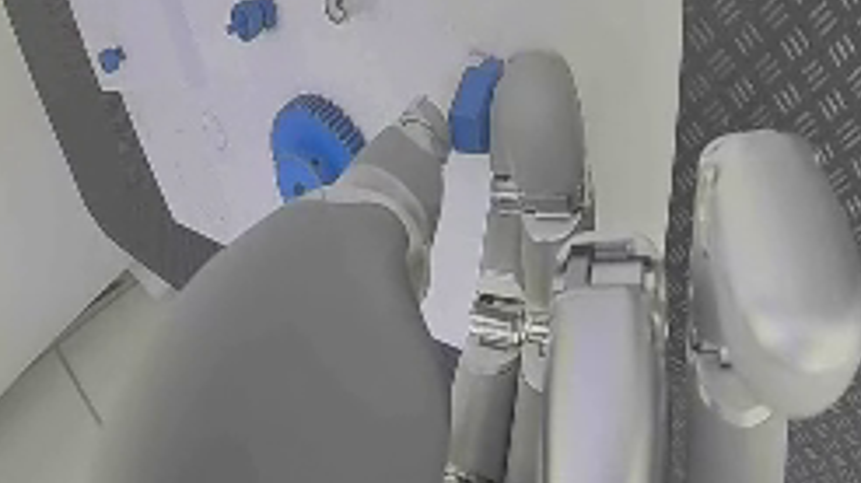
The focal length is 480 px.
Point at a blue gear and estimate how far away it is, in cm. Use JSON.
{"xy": [316, 138], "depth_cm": 18.2}
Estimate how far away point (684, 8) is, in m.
0.11
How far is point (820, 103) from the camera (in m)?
0.10
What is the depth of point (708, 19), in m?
0.11
